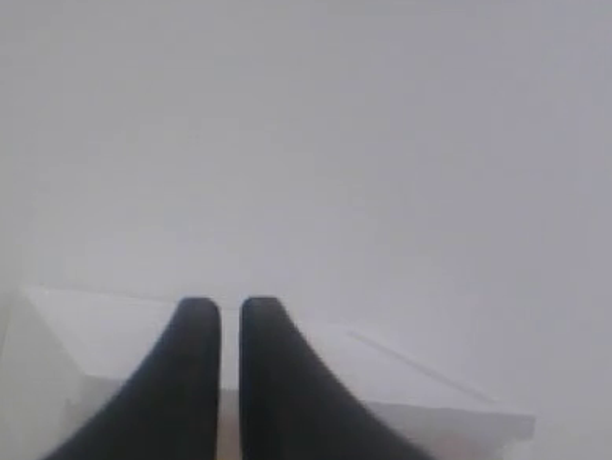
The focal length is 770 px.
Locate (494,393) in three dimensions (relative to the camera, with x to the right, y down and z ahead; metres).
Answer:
(0.196, 0.169, 0.856)

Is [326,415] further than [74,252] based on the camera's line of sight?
No

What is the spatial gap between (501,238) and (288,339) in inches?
29.69

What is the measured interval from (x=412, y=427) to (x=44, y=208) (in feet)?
1.10

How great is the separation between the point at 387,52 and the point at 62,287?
1.200ft

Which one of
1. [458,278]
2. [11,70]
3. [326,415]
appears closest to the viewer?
[326,415]

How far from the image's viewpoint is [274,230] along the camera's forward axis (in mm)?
727

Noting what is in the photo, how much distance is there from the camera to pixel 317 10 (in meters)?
0.69

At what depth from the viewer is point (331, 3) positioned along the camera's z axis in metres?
0.70

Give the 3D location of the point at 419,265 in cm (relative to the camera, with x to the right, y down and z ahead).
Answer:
(11.3, 3.5, 79.5)

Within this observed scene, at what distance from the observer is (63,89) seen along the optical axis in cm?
61.7

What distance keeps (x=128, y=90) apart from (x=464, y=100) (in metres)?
0.34

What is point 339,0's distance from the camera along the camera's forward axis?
0.70 m

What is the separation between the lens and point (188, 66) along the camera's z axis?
2.148 ft

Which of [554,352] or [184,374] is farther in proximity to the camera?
[554,352]

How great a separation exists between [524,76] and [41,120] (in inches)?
18.73

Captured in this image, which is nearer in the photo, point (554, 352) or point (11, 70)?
point (11, 70)

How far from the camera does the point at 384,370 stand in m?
0.64

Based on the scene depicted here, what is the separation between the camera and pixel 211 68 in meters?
0.66

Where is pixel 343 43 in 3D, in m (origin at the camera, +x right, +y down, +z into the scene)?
(0.035, -0.172, 0.710)

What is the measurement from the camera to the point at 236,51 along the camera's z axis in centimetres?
66.9

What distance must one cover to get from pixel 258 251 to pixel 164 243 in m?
0.09

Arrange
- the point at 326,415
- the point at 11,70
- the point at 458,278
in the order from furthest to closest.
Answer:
the point at 458,278, the point at 11,70, the point at 326,415
